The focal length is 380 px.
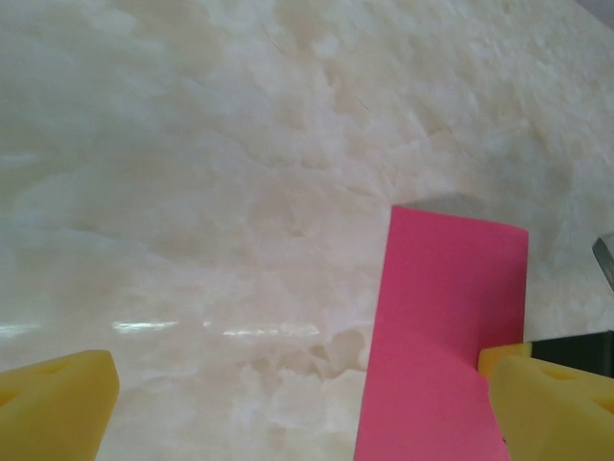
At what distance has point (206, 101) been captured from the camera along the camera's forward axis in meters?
0.209

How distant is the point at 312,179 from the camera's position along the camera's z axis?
9.33 inches

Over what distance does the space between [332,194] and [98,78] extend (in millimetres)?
143

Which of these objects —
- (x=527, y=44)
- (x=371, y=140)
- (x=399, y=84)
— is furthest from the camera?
(x=527, y=44)

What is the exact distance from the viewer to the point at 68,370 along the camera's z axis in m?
0.078

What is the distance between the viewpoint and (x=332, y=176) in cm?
24.5

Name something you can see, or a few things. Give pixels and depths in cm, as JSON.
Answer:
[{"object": "pink strip", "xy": [441, 327], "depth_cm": 27.3}]

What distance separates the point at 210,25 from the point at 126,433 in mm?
217

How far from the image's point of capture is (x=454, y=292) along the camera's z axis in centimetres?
28.6

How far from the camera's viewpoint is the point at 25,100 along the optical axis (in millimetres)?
166

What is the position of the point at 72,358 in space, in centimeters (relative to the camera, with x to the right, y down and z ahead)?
(-5.1, 2.8, 8.4)

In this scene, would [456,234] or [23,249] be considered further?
[456,234]

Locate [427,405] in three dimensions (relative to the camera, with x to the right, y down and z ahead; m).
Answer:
(0.086, 0.117, 0.255)

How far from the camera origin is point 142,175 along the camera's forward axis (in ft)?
0.611

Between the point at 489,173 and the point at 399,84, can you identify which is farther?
the point at 489,173

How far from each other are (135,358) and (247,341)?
5.5 centimetres

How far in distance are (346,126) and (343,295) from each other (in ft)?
0.373

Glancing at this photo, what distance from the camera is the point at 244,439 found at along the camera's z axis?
192 millimetres
